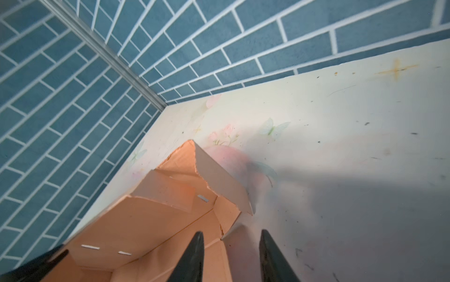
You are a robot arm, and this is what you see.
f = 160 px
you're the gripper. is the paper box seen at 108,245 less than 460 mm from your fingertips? Yes
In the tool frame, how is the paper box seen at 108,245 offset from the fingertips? 147 mm to the left, then 100 mm down, then 63 mm forward
